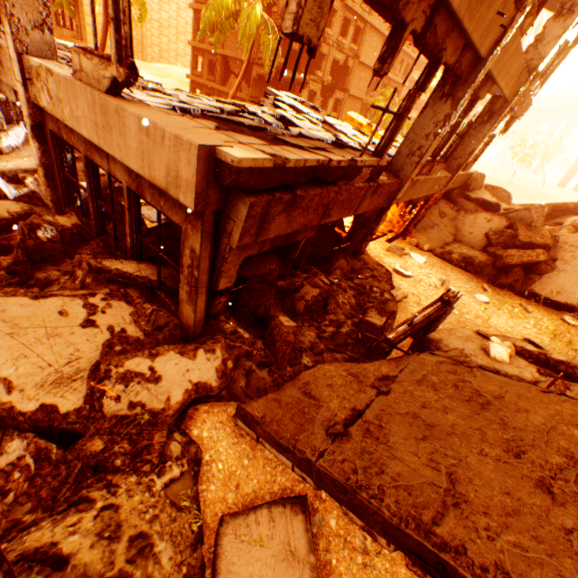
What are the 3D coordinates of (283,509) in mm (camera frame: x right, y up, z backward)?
(-63, -2379, -3113)

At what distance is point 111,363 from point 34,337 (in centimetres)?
92

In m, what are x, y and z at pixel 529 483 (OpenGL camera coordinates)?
(1.95, -1.58, -2.34)

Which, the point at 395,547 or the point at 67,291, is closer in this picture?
the point at 395,547

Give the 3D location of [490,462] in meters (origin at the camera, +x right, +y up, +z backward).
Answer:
(1.77, -1.53, -2.54)

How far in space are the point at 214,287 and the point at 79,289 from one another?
207 cm

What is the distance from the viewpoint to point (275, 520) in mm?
3039

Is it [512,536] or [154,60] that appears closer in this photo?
[512,536]

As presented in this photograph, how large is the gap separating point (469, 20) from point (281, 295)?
4.85 m

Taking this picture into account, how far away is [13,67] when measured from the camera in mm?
5020

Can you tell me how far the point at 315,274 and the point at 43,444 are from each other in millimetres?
5043

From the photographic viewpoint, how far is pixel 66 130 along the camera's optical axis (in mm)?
4918

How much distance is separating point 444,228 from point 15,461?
1360 cm

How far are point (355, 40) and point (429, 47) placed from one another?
3616cm

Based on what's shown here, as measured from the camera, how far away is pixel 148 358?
3.79 metres

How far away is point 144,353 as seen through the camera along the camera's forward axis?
3.82m

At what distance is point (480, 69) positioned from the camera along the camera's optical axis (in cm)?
520

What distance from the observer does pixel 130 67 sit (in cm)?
332

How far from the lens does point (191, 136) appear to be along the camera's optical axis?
2.93 m

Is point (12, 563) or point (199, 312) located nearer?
point (12, 563)

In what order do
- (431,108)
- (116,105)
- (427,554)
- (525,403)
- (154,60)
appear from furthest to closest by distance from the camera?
(154,60) → (431,108) → (116,105) → (525,403) → (427,554)

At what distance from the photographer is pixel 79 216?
6016 millimetres

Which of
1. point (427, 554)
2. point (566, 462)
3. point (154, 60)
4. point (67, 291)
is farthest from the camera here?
point (154, 60)
